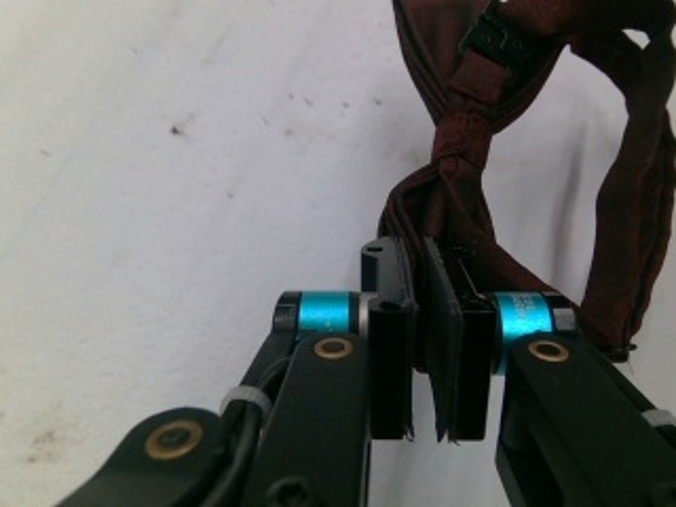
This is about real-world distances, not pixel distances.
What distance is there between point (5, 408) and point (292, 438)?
0.155 m

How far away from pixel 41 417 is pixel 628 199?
0.194 metres

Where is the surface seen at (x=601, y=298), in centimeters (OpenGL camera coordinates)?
(7.3, -1.3, -12.3)

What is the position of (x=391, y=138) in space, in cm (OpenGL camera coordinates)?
(2.3, 4.8, -19.1)

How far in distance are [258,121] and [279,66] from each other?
33mm

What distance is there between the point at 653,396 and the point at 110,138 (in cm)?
23.3

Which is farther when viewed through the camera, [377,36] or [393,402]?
[377,36]

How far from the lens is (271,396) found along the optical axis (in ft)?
0.237

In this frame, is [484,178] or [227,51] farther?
[227,51]

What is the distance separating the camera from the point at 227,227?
0.596 ft

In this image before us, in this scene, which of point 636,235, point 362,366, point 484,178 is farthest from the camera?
point 484,178

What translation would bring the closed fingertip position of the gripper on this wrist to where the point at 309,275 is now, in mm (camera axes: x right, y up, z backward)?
(-28, -2, -58)

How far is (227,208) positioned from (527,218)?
0.117m

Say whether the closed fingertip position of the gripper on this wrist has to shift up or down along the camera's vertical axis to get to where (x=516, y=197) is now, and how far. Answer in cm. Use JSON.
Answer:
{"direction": "up", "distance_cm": 2.8}

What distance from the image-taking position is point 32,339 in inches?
6.74

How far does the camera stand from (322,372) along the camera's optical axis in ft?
0.221

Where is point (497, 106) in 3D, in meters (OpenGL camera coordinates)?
(0.042, 0.038, -0.116)

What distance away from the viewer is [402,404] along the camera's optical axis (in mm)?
82

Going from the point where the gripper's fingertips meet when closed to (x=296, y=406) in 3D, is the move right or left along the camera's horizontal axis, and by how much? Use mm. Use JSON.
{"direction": "left", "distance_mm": 23}

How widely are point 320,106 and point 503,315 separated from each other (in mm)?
148

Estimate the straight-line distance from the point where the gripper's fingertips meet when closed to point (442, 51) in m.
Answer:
0.063

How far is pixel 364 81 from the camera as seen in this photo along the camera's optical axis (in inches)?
8.06

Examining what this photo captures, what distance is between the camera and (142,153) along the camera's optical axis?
20.1cm

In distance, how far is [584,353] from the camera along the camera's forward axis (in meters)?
0.067

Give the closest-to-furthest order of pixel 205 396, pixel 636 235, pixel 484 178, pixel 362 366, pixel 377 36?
1. pixel 362 366
2. pixel 636 235
3. pixel 205 396
4. pixel 484 178
5. pixel 377 36

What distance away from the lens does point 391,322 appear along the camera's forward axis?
8.2 cm
